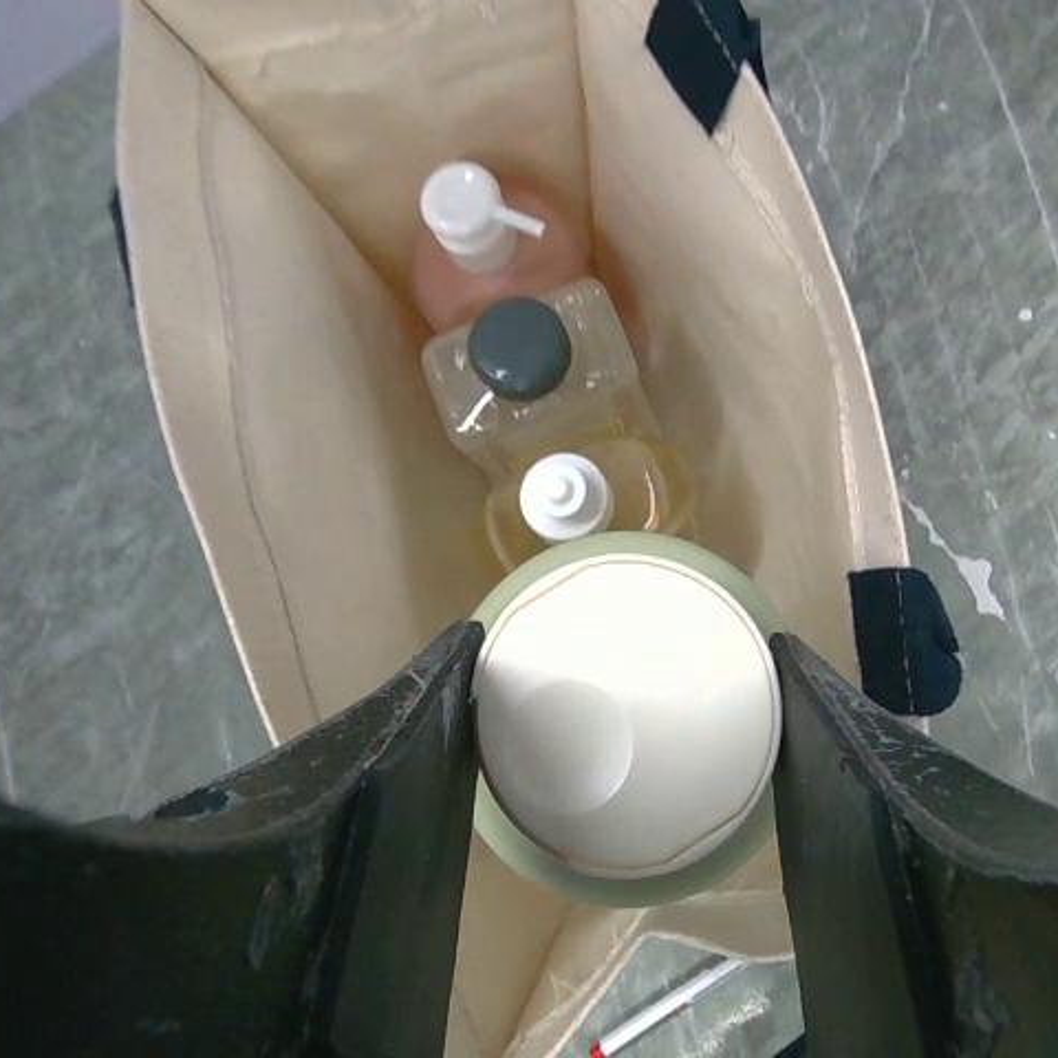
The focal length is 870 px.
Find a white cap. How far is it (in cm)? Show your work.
Pixel: (560, 497)
Opposite edges: (521, 507), (609, 485)
Size in the image = √((609 − 521)² + (507 − 485)²) = 91 px
Actual size ≈ 3.1 cm
Depth = focal length × actual size / size in the image = 870 × 3.1 / 91 = 29.6 cm
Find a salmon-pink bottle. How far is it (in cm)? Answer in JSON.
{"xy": [472, 221], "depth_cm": 32.0}
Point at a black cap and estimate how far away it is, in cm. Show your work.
Pixel: (521, 353)
Opposite edges: (487, 311), (555, 386)
Size in the image = √((555 − 487)² + (386 − 311)²) = 101 px
Actual size ≈ 3.5 cm
Depth = focal length × actual size / size in the image = 870 × 3.5 / 101 = 30.1 cm
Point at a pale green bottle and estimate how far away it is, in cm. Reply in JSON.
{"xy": [627, 739], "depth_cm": 12.6}
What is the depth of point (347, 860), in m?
0.070
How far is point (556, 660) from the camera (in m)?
0.126
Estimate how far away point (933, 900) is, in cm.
6.2
